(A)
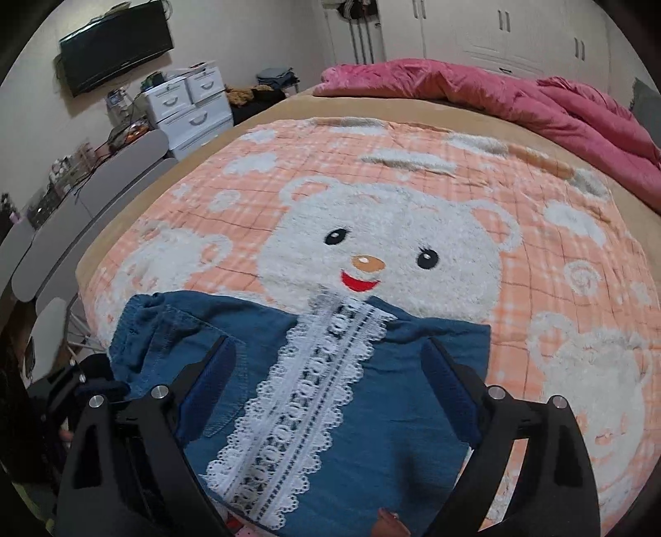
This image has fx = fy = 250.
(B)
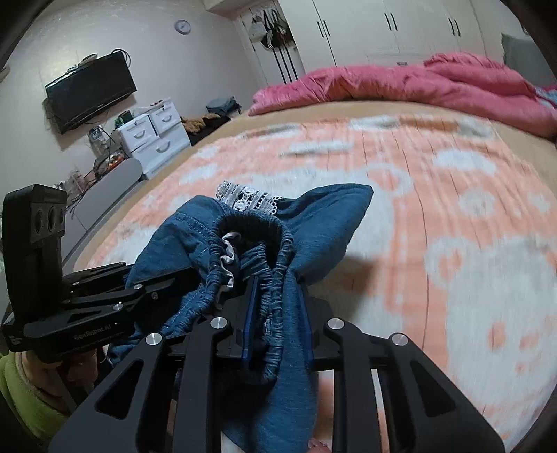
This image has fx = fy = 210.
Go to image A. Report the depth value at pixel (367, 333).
19.7 cm
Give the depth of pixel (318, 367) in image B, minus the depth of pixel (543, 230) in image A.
-19.9 cm
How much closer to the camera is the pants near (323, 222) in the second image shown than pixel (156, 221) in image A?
27.6 cm
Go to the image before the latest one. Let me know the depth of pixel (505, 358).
17.8 cm
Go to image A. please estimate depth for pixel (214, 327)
22.8 cm
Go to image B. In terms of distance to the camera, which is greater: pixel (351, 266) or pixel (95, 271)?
pixel (351, 266)
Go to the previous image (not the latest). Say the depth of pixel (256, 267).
30.2 cm
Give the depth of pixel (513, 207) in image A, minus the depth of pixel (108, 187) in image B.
-75.8 cm
